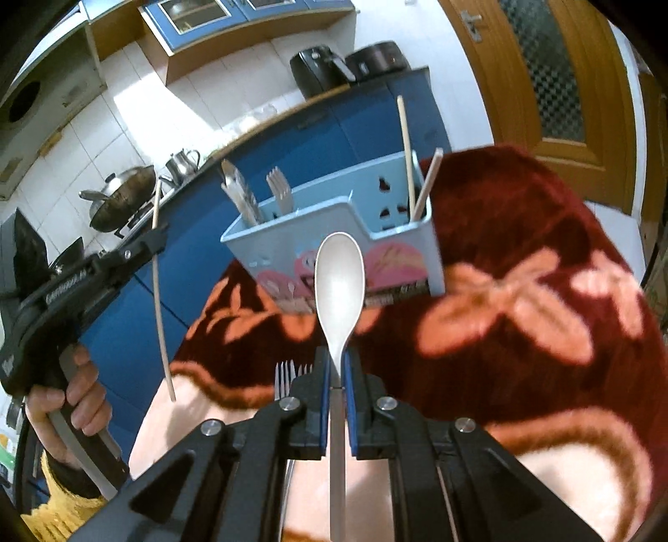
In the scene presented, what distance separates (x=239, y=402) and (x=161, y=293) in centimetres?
58.0

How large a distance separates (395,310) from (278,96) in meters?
1.397

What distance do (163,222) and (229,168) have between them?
1.592ft

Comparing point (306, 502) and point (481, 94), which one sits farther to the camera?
point (481, 94)

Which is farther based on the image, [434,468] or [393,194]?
[393,194]

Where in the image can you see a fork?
[286, 377]

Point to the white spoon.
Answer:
(337, 275)

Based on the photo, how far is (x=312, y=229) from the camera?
0.187 meters

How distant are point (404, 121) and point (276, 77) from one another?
136.9 cm

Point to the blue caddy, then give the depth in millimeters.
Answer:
[306,226], 186 millimeters

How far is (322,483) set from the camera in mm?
136

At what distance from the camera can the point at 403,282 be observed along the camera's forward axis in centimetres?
21.0

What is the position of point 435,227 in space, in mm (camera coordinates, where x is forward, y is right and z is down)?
(267, 113, -71)

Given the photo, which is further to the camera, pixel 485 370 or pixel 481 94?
pixel 481 94

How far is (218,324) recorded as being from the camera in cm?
33.2

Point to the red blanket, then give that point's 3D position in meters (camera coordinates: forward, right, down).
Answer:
[522,259], at (0.197, 0.180, -0.029)

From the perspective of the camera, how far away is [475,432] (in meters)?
0.061

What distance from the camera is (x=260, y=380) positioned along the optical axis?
230mm

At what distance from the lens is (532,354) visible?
12.9cm

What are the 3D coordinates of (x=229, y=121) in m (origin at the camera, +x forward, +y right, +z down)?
(0.974, -0.511, -0.820)

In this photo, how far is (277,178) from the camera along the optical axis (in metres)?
0.205
